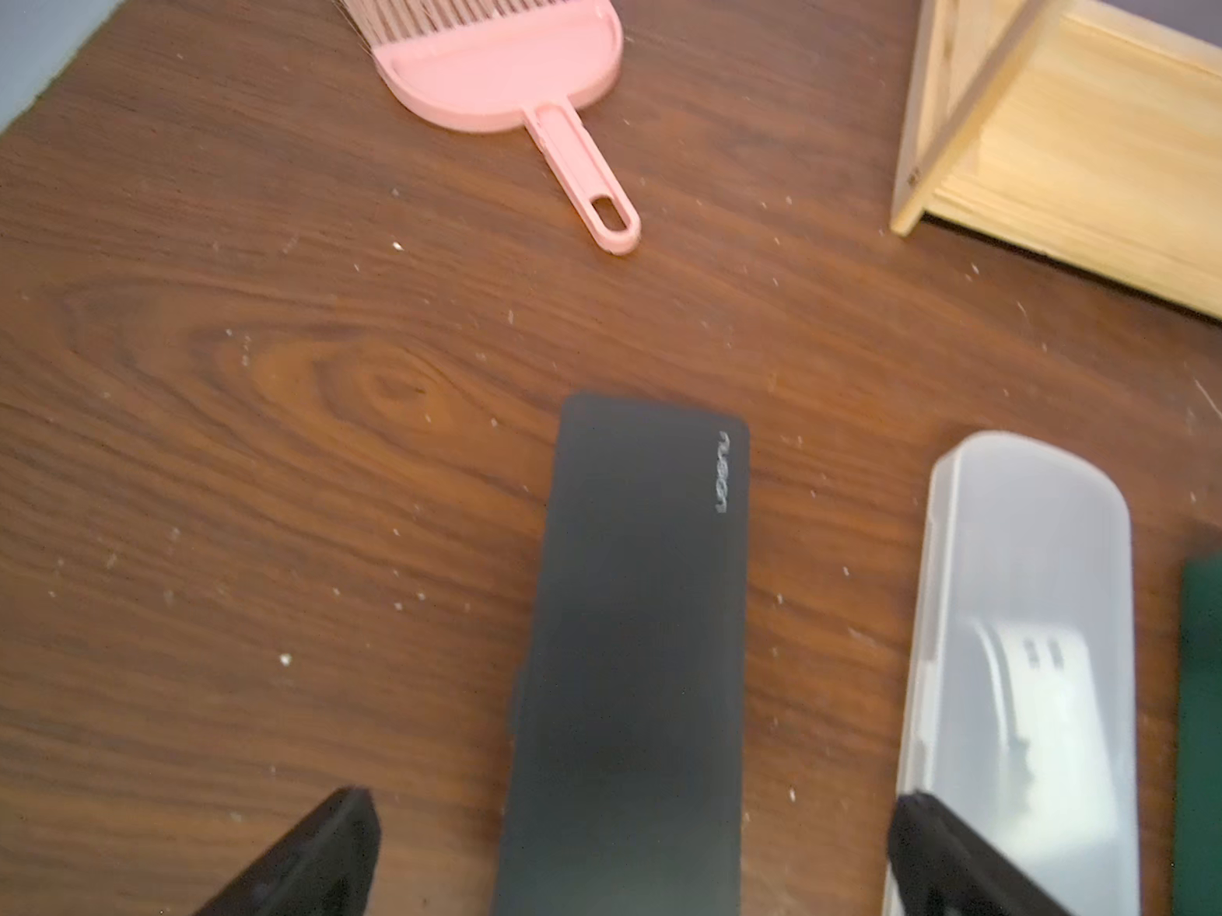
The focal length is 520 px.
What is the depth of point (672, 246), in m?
0.242
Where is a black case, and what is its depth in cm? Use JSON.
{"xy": [628, 714], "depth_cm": 15.3}
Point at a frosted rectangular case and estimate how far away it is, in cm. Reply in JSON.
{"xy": [1017, 736], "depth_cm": 17.9}
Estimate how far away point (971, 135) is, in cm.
22.0
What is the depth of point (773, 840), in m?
0.172
